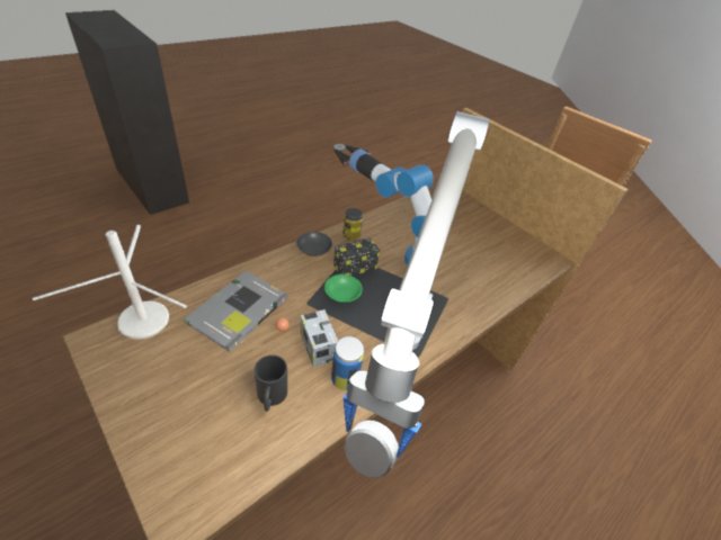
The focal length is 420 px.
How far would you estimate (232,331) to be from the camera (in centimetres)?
109.7

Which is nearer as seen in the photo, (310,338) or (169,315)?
(310,338)

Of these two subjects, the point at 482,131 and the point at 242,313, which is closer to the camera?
the point at 482,131

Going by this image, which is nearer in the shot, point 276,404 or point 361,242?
point 276,404

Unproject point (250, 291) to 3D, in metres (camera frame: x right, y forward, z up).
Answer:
(-0.313, 1.202, -0.063)

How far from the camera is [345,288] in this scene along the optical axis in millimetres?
1264

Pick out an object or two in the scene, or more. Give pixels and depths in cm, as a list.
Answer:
- jar [346, 361]: 94.1 cm
- bowl [314, 243]: 139.9 cm
- box [356, 257]: 126.4 cm

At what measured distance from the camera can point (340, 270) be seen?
1291 mm

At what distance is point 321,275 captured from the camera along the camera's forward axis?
1301 mm

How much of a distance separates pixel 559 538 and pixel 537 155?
1.31 m

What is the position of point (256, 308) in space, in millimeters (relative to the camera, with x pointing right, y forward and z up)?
(-287, 1160, -107)

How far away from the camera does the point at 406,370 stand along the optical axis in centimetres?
60.5

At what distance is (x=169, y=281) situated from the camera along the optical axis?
2.10 metres

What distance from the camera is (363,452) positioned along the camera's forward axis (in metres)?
0.67

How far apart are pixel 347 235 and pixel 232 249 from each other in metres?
1.11

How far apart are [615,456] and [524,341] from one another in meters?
0.56

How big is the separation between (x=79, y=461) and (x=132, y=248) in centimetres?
94.5

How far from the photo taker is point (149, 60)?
197.5cm
